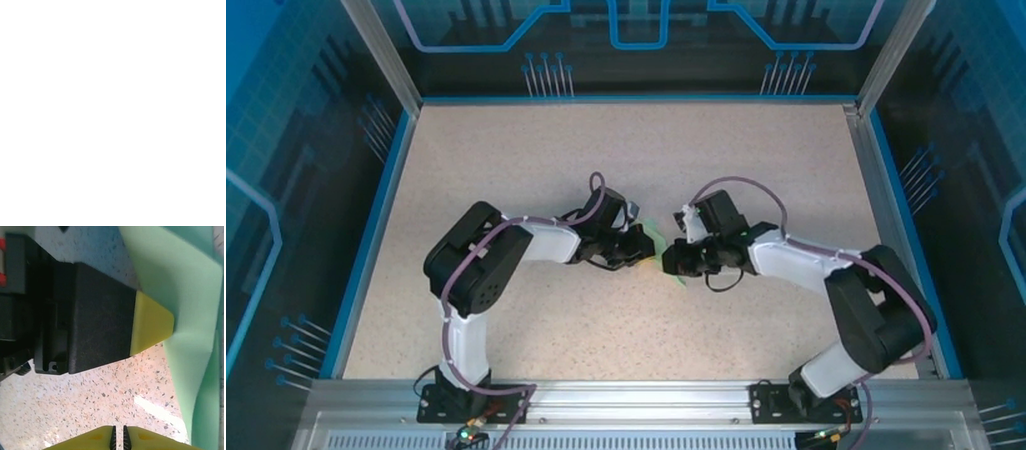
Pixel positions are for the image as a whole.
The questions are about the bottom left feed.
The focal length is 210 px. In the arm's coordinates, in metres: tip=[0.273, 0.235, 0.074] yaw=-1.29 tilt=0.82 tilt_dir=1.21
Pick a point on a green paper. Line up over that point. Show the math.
Green paper: pixel (181, 291)
Going straight down, the gripper lands at: (182, 407)
Offset right in the picture ≈ 0.003 m
Offset up in the picture ≈ 0.077 m
Picture right, in the arm's axes = (cos(yaw), sin(yaw)) = (cos(-1.29), sin(-1.29)) = (0.277, -0.961)
Picture up, in the arm's axes = (-sin(yaw), cos(yaw)) = (0.961, 0.277)
Move = offset right * picture right + offset up * picture up = 0.003 * (0.277, -0.961) + 0.077 * (0.961, 0.277) = (0.075, 0.018) m
Target = tip + move = (0.273, 0.235) + (0.075, 0.018) = (0.348, 0.253) m
Distance to move = sqrt(0.075^2 + 0.018^2) = 0.077 m
Already lined up (within 0.02 m)? 0.077 >= 0.02, so no
